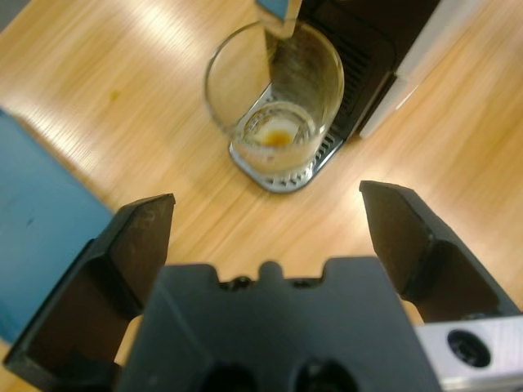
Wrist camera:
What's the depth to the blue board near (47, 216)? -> 24.0 centimeters
